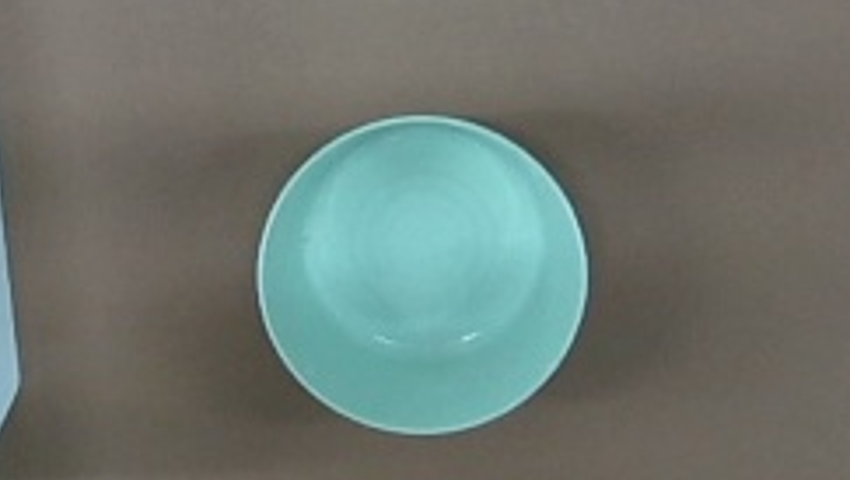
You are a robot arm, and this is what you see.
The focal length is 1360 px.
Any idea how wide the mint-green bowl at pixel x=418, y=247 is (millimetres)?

121 mm

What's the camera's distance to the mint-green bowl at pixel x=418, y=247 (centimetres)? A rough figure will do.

54 cm

